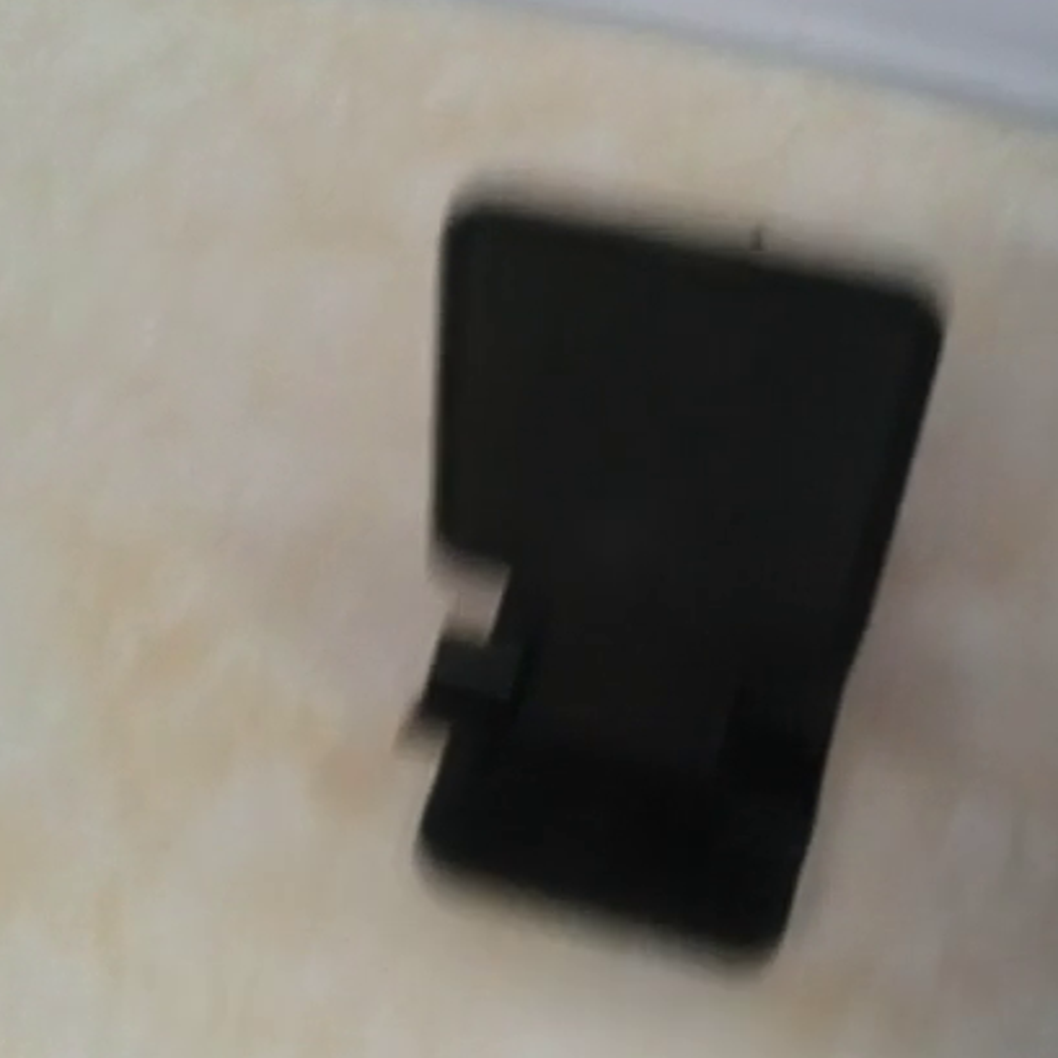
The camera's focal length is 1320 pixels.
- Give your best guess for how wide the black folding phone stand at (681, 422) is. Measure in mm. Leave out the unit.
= 66
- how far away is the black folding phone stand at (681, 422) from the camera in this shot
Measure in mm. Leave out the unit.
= 179
